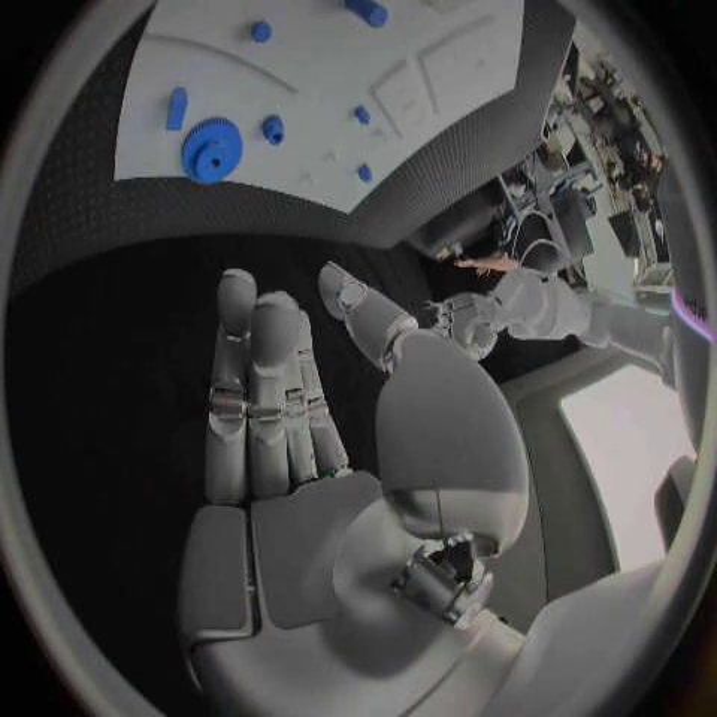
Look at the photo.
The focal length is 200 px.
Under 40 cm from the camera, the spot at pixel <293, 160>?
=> Yes.
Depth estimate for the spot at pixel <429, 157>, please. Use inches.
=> About 12.5 in.
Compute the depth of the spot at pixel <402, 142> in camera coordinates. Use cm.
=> Somewhere near 25.2 cm.
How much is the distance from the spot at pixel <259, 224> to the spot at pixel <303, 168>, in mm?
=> My estimate is 110 mm.
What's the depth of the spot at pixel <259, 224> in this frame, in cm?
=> The camera is 28.3 cm from the spot at pixel <259, 224>.
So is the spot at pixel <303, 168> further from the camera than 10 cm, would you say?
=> Yes.
